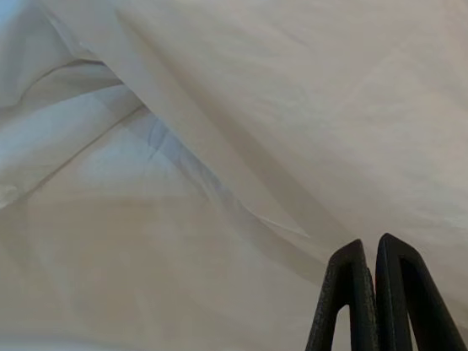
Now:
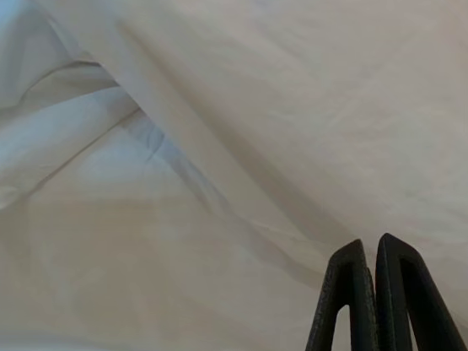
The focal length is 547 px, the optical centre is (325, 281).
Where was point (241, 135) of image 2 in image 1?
[243, 133]
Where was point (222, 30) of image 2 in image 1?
[224, 28]
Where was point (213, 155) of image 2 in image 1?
[215, 153]
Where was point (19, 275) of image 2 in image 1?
[20, 274]
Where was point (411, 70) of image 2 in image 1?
[414, 68]
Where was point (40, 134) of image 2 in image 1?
[41, 133]
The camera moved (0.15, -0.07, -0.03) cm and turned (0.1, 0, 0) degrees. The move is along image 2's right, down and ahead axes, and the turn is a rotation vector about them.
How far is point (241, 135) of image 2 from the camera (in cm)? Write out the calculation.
In image 1: (243, 133)
Lens distortion: small
With the camera's turn undone = (243, 133) rotated by (-0.1, 0, 0) degrees = (243, 134)
Shift in x = 243 − 241 = 2 px, too small to triangulate
Depth by eye ≈ 35.6 cm
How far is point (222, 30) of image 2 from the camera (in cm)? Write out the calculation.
In image 1: (224, 28)
Lens distortion: small
With the camera's turn undone = (224, 28) rotated by (-0.1, 0, 0) degrees = (224, 29)
Shift in x = 224 − 222 = 2 px, too small to triangulate
Depth by eye ≈ 33.6 cm
